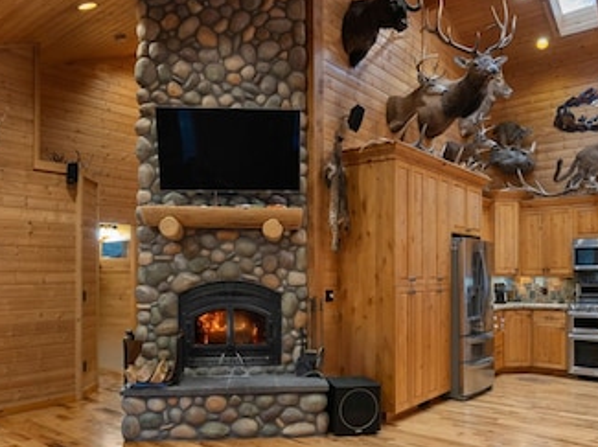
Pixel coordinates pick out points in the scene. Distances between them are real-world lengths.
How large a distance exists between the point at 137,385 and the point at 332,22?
3.66 meters

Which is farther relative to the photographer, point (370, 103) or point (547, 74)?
point (547, 74)

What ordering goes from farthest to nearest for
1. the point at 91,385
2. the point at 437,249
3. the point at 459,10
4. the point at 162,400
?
the point at 459,10
the point at 91,385
the point at 437,249
the point at 162,400

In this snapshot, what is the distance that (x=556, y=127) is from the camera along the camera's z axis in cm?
752

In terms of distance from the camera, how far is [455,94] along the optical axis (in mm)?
5336

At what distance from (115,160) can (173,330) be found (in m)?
2.86

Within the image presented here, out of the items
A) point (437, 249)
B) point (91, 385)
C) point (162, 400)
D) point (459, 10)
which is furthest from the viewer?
point (459, 10)

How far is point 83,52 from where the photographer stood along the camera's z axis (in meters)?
5.99

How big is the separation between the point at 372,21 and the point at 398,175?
1.48 m

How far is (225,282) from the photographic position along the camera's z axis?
4.65 meters

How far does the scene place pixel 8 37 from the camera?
17.1ft

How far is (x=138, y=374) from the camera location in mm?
4331

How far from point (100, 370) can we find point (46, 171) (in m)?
2.82

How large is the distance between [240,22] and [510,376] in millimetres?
5221

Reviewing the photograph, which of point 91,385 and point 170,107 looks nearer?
point 170,107

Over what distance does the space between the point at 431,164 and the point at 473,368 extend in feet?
7.13

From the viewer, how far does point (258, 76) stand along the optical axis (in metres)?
4.88

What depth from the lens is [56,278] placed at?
5.65m

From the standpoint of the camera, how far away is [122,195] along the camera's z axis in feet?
22.1

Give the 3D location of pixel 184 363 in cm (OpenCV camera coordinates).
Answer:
(-97, 123, 459)

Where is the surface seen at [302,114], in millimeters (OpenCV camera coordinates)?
(50, -934, 4817)

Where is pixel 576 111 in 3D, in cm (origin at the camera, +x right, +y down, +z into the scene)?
(387, -153, 735)

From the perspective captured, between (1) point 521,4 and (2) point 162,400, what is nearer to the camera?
(2) point 162,400
